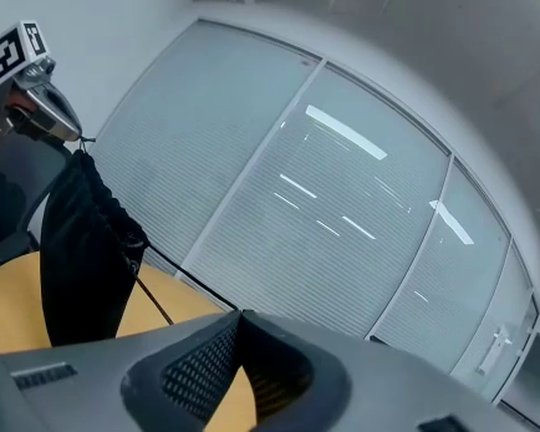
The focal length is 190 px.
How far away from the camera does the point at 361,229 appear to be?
97.2 centimetres

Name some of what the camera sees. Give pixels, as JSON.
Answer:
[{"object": "bag", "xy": [85, 258]}, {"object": "string", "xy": [177, 267]}]

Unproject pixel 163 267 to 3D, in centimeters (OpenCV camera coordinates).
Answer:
(-57.9, 28.3, 91.1)

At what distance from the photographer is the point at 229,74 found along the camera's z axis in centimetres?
100.8

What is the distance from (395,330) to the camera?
93.5 centimetres

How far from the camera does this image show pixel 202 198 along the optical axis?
0.949 metres

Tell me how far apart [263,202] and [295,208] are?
16.8 centimetres

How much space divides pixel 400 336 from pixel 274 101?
1.600 meters

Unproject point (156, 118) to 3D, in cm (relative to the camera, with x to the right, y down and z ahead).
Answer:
(-69.3, -61.5, 96.5)

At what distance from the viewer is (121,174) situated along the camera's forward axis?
3.050 feet

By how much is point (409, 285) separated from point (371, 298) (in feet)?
0.882

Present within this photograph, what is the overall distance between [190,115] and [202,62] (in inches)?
17.11

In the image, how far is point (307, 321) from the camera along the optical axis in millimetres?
922

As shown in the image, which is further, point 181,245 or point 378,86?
point 378,86

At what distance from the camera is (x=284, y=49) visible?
3.424 ft

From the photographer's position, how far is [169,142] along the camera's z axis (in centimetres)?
95.9

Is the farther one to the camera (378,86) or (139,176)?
(378,86)
